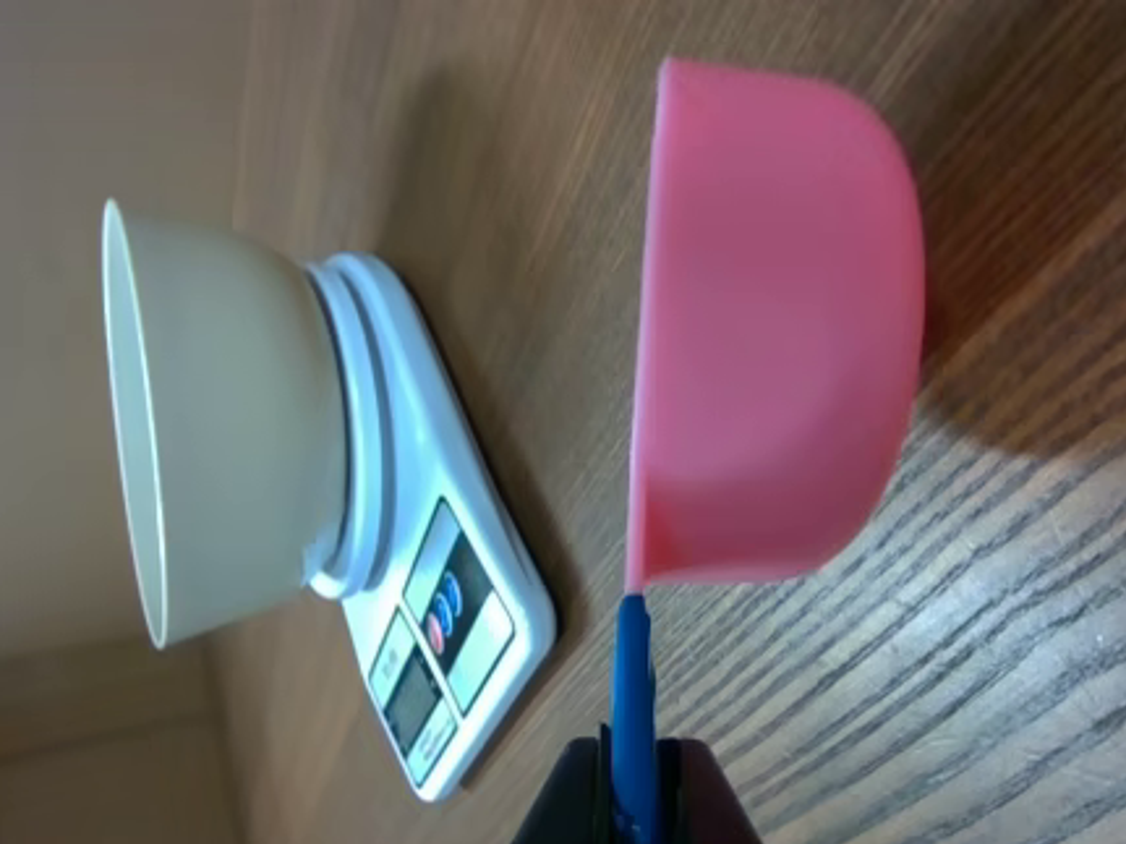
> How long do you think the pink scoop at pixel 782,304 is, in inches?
approx. 2.5 in
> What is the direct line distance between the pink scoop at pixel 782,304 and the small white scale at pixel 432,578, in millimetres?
approx. 233 mm
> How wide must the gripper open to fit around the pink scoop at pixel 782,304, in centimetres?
approx. 3.3 cm
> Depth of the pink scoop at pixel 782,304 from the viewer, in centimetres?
approx. 9.5 cm
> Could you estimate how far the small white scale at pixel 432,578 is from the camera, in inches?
approx. 11.9 in
